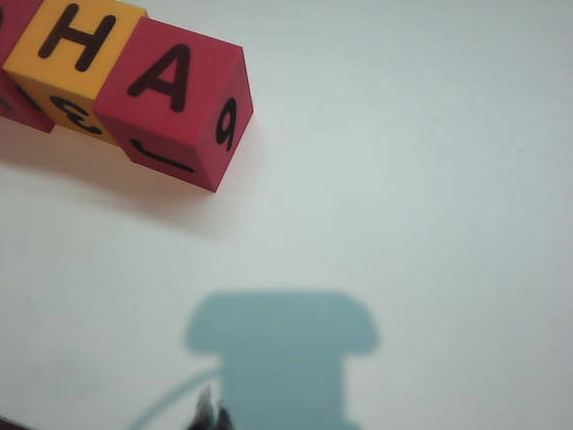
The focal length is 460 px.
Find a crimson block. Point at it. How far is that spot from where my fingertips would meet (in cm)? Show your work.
Where the fingertips would meet: at (214, 418), depth ~ 9.6 cm
Crimson block: at (174, 101), depth ~ 19.2 cm
Forward = object depth - fingertip depth = 19.2 - 9.6 = 9.6 cm
Right of the fingertips ~ -2.6 cm
Down from the fingertips ~ -9.5 cm
Straight-line distance = sqrt(forward**2 + right**2 + down**2) = sqrt(9.6**2 + (-2.6)**2 + (-9.5)**2) = 13.8 cm
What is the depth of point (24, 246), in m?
0.23
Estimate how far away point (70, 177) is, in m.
0.24
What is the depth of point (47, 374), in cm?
21.7
